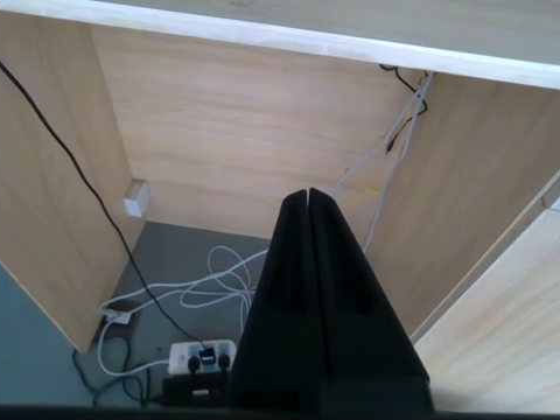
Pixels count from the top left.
The power strip at column 200, row 352 is at a depth of 96.1 cm.
Looking through the camera, pixel column 457, row 224 is about 57.7 cm away.
Between pixel column 527, row 20 and pixel column 4, row 106, the more distant from the lens is pixel column 4, row 106.
